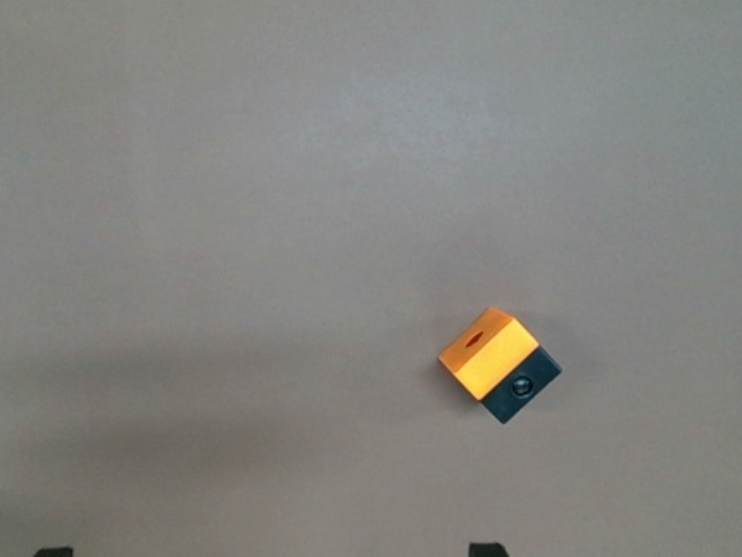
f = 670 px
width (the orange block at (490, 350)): 71 mm
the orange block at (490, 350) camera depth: 576 mm
